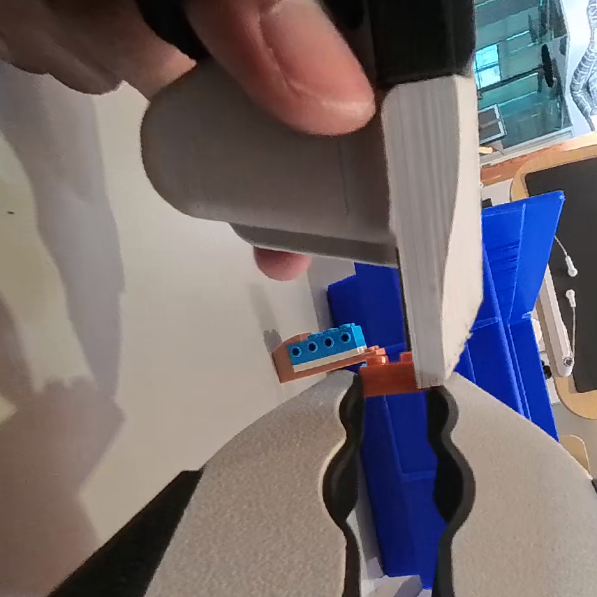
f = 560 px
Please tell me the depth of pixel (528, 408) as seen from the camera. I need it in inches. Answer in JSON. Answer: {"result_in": 21.4}
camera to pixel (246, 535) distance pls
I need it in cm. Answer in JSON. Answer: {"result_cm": 7.9}
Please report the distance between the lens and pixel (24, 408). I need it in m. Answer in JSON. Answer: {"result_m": 0.137}
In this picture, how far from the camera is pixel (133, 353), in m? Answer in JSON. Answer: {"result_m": 0.177}
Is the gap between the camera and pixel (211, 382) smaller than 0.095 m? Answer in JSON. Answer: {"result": false}
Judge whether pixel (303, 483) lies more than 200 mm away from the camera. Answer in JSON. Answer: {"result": false}
